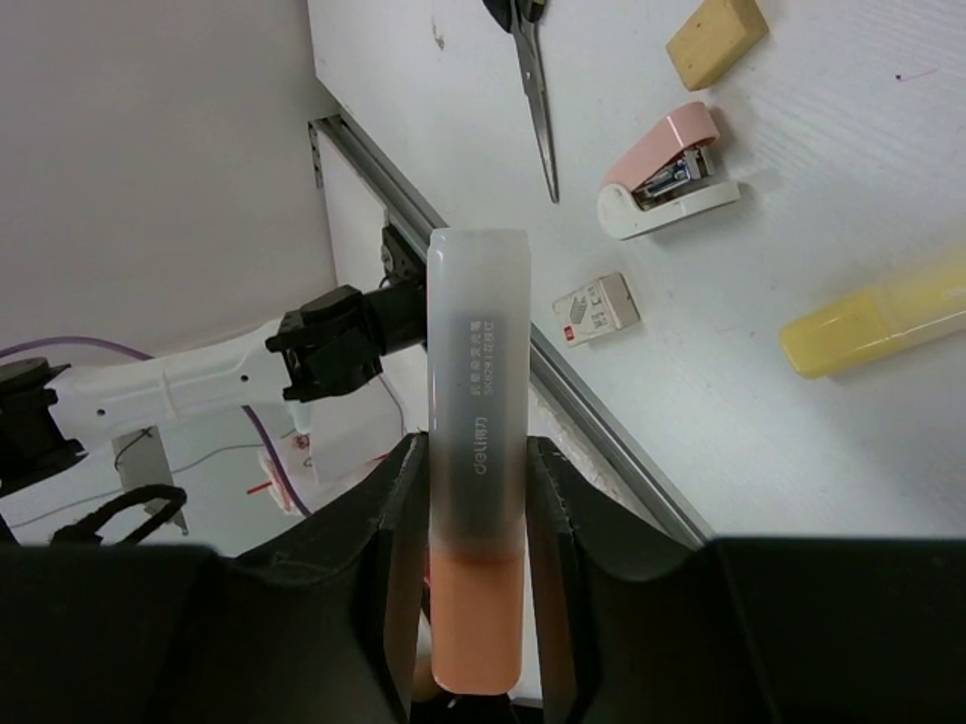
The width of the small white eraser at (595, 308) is 30 mm.
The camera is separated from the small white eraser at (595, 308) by 329 mm.
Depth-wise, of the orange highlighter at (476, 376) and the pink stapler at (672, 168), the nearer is the orange highlighter.
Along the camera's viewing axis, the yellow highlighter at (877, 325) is 194 mm out.
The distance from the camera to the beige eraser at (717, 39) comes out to 213 mm.
